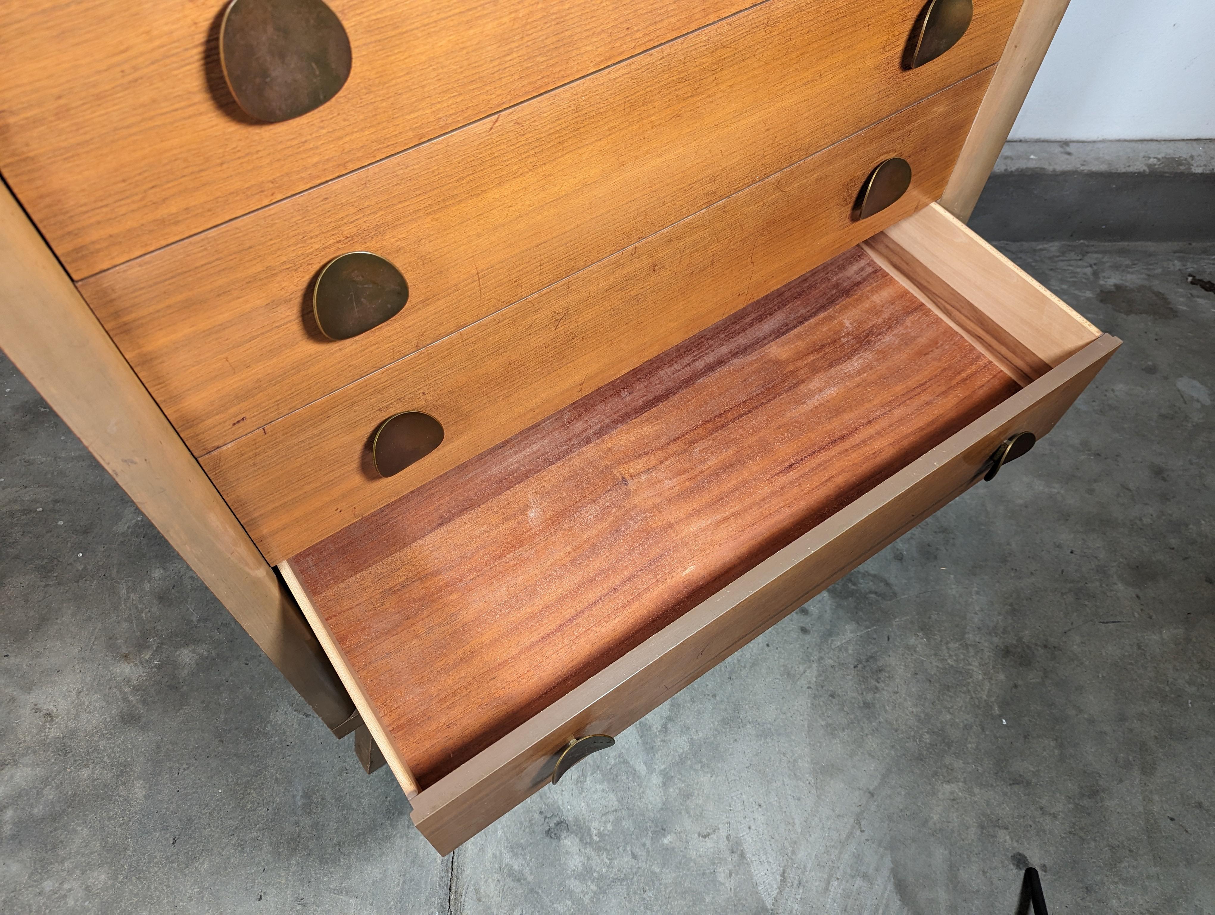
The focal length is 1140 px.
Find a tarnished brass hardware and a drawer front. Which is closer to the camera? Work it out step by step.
Tarnished brass hardware: at (357, 294), depth ≈ 81.3 cm
Drawer front: at (579, 332), depth ≈ 101.0 cm
Depths: 81.3 < 101.0
Closer to the camera: tarnished brass hardware
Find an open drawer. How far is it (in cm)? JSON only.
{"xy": [680, 509], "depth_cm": 114.9}
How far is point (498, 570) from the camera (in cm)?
110.8
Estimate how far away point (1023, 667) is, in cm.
155.7
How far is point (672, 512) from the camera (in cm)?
114.8
